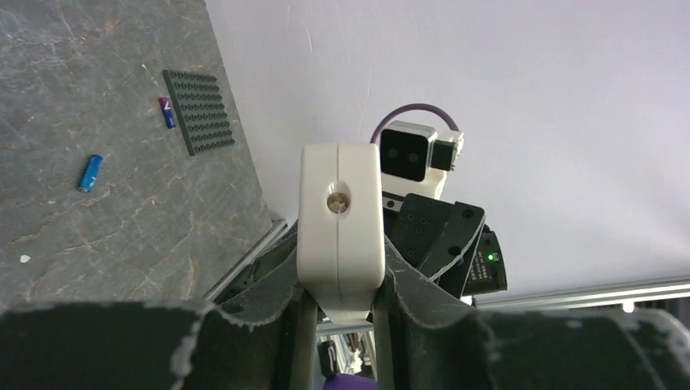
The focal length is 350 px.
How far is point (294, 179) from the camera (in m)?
0.797
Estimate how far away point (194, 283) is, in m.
0.486
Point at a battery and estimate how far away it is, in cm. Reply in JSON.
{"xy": [89, 175], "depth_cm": 35.3}
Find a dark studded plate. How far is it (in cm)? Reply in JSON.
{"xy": [193, 88], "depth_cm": 55.4}
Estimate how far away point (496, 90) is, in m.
0.684
